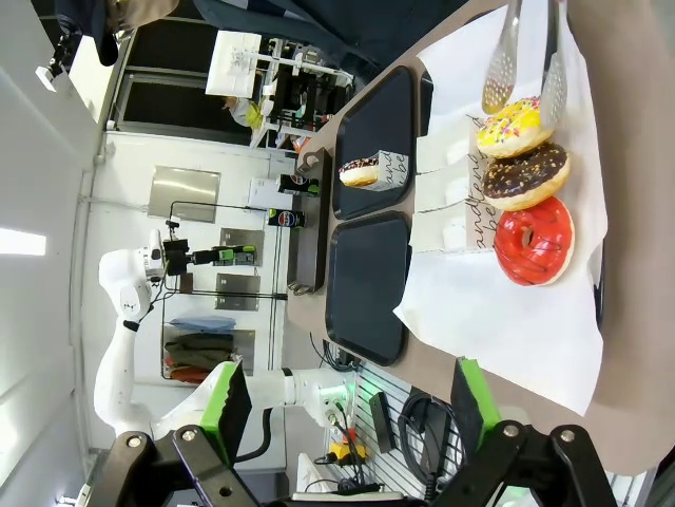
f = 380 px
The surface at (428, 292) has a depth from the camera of 50 cm.
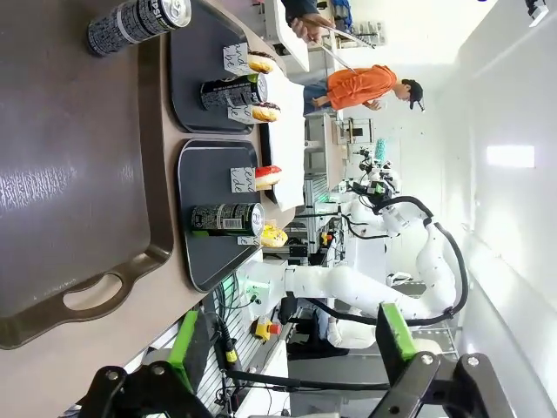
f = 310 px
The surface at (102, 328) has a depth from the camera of 31 cm.
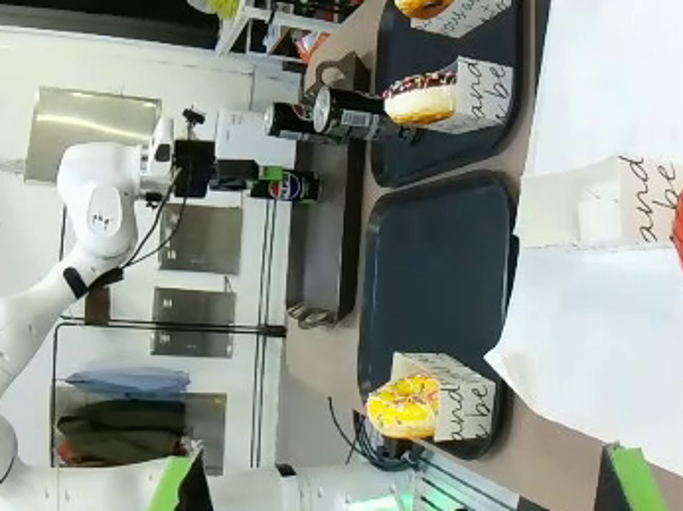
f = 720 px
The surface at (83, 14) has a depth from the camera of 343 cm.
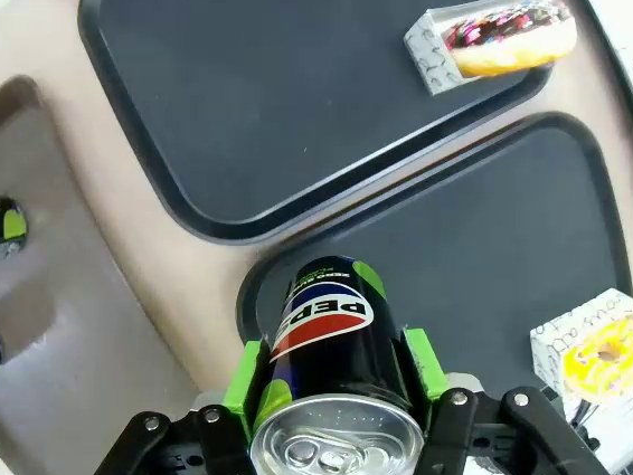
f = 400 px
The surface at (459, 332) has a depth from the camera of 32 cm.
